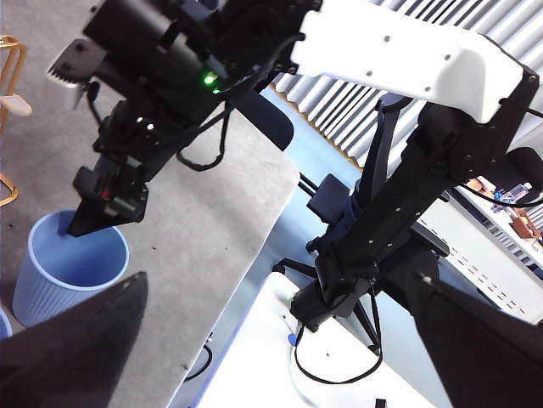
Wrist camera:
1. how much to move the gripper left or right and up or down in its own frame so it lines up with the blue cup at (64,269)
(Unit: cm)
left by 22 centimetres and down by 13 centimetres
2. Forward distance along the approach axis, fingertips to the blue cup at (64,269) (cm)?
23 centimetres
